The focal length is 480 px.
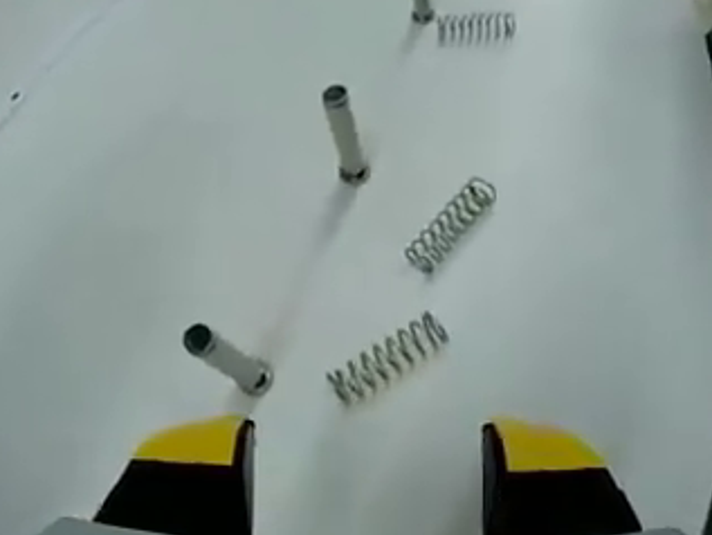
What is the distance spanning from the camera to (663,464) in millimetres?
158

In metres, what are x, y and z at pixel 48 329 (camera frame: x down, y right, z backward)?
(0.042, -0.181, -0.238)

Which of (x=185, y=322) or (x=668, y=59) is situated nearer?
(x=185, y=322)

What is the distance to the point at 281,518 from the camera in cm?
17.9

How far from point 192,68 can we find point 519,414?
12.31 inches

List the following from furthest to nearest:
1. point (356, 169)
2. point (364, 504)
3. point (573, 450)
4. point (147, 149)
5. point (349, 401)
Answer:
point (147, 149) > point (356, 169) > point (349, 401) > point (364, 504) > point (573, 450)

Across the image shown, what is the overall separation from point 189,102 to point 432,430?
257 mm

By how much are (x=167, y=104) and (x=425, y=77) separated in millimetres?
181

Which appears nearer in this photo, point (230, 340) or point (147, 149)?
point (230, 340)

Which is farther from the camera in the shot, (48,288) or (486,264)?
(48,288)

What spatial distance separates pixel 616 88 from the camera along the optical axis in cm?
24.6

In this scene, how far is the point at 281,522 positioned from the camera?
17.8 centimetres

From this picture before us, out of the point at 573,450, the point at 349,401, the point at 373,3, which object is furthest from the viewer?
the point at 373,3

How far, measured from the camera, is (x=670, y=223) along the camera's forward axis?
0.203 m

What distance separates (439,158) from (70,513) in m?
0.272

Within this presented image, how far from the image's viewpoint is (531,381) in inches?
7.36

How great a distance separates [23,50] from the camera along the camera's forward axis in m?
0.414

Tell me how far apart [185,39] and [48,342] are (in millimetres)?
256

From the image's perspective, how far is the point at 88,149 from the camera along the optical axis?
300 millimetres

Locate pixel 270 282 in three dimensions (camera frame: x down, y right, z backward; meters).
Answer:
(0.007, -0.041, -0.229)

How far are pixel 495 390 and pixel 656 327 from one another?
0.081 metres

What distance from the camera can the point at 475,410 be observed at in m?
0.186

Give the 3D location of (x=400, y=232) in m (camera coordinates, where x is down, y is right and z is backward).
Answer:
(-0.017, 0.022, -0.229)
